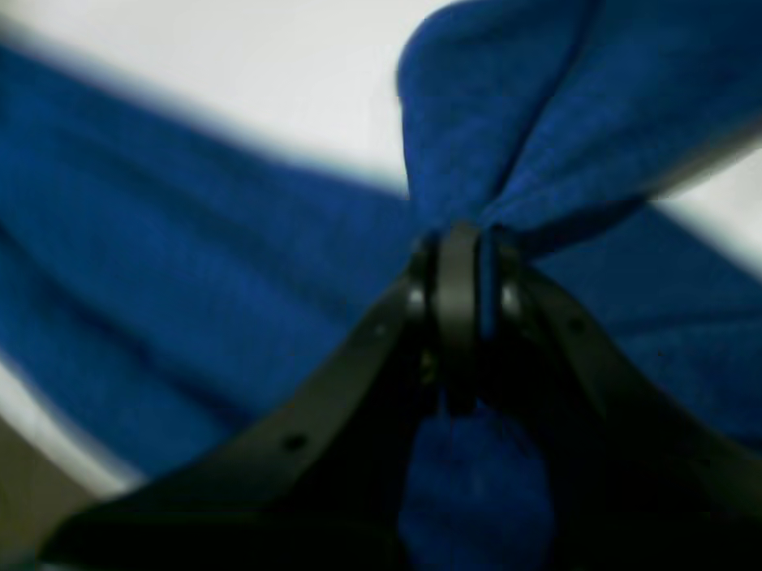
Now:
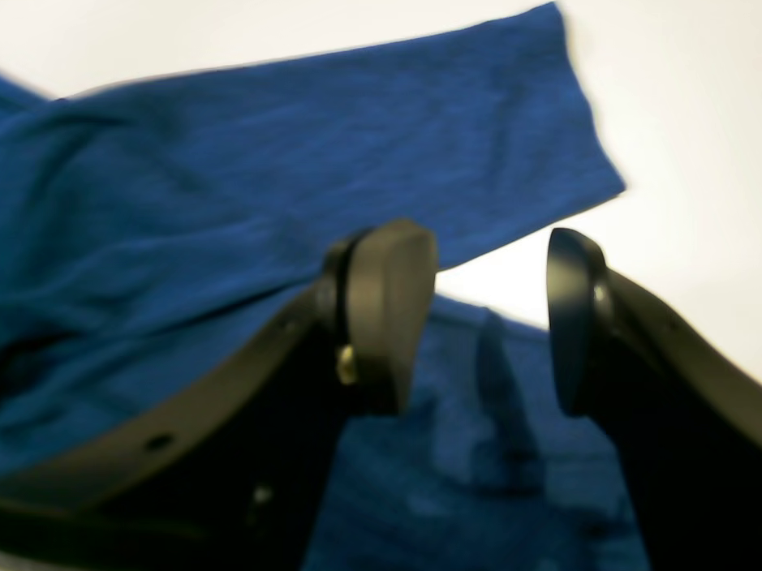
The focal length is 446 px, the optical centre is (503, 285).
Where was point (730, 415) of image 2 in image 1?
on the gripper
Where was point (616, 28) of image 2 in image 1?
out of view
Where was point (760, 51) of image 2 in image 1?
out of view
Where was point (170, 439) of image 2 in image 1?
on the gripper
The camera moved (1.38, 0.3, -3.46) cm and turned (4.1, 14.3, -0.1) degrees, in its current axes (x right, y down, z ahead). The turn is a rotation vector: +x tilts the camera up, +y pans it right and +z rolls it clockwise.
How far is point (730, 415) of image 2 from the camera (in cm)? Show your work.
In image 1: it moves with the camera, so can't triangulate
Depth ~ 5.5 cm
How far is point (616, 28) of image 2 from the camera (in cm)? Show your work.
In image 1: out of view, so can't triangulate
Depth ~ 21.4 cm
